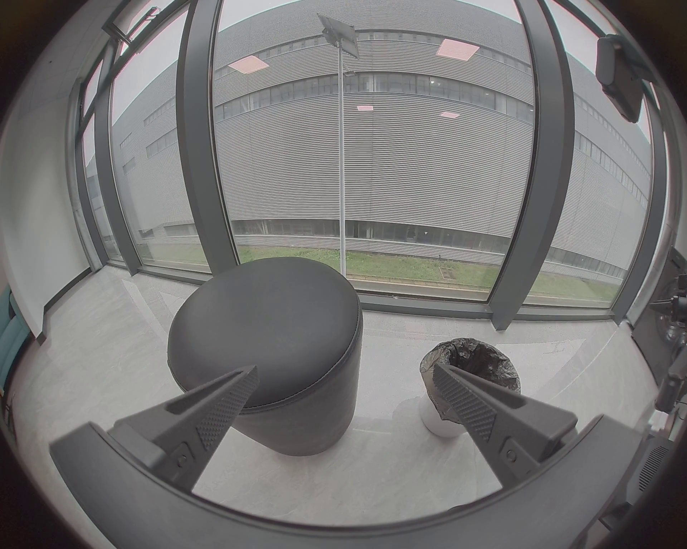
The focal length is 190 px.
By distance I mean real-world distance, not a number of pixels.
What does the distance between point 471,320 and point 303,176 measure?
1028 mm

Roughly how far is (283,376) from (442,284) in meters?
0.872

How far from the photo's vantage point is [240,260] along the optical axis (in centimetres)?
100.8

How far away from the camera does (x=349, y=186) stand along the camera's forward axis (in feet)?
2.295

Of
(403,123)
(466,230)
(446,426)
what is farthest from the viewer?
(466,230)

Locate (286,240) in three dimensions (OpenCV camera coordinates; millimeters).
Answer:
(-280, -173, 879)

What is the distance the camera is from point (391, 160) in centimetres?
61.8

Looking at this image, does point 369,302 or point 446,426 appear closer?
point 446,426

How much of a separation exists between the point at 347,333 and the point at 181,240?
1.414 meters

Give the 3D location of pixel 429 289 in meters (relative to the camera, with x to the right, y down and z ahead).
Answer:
(0.427, 0.068, 0.874)

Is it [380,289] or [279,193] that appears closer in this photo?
[279,193]

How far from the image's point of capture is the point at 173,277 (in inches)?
44.84

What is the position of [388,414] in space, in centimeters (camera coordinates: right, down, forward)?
(14.1, 43.3, 49.0)

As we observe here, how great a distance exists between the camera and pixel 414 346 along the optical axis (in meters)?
0.711

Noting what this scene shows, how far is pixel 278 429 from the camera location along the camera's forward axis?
180mm

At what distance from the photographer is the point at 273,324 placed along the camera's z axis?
0.741 ft

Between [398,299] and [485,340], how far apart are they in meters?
0.463

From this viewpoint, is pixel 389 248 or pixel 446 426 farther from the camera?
pixel 389 248

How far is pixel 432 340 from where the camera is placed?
2.394 ft

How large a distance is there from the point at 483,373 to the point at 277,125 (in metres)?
1.125

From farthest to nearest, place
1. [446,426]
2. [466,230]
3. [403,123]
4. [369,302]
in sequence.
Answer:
1. [369,302]
2. [466,230]
3. [403,123]
4. [446,426]

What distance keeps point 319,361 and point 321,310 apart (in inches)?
2.98

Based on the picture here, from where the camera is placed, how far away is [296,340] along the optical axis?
0.207 meters
